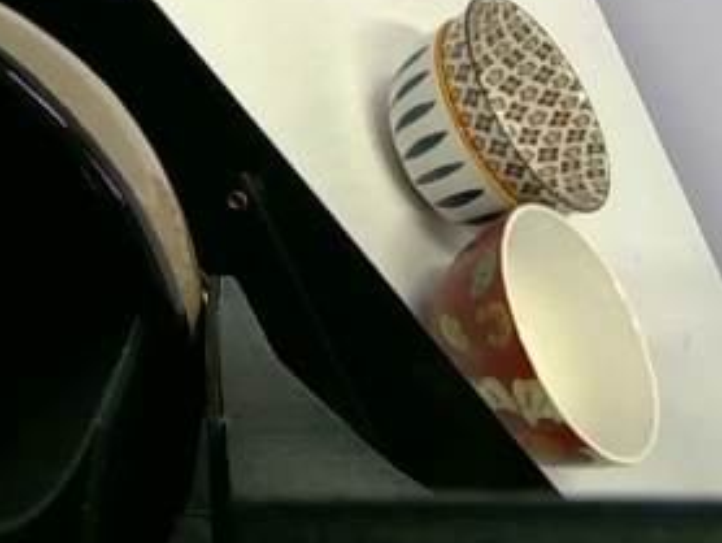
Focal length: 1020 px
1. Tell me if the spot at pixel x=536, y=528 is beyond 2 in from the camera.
no
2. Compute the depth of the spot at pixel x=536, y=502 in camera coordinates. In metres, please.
around 0.036 m
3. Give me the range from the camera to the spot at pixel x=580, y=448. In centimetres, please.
around 42.1 cm
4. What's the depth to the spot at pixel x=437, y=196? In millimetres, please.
around 491 mm
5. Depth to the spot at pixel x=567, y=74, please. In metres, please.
around 0.548 m
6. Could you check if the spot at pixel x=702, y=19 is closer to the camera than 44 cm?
no
